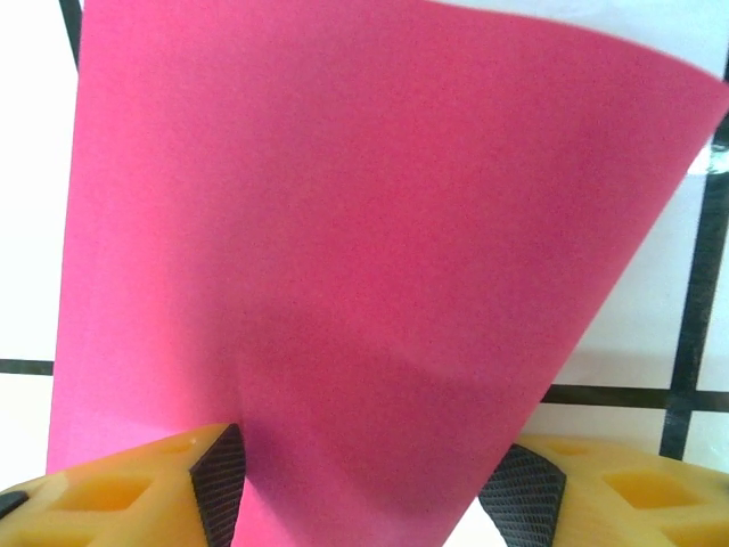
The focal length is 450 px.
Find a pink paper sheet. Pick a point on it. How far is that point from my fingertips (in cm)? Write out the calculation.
Where the fingertips would meet: pixel (374, 444), depth: about 9.3 cm
Pink paper sheet: pixel (358, 215), depth: about 6.7 cm
Ahead = object depth - fingertip depth = 6.7 - 9.3 = -2.6 cm
Right of the fingertips: about -0.3 cm
Down from the fingertips: about -4.4 cm
Total distance = sqrt(ahead^2 + right^2 + down^2) = sqrt((-2.6)^2 + (-0.3)^2 + (-4.4)^2) = 5.1 cm
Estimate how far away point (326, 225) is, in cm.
6.8
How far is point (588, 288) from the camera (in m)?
0.065
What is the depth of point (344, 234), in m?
0.068
